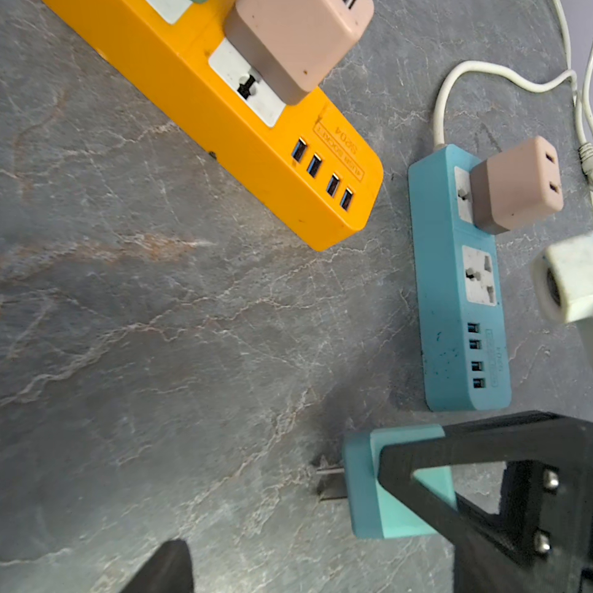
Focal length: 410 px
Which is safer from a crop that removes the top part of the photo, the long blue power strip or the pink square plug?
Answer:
The long blue power strip.
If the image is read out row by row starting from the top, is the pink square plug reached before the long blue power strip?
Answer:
Yes.
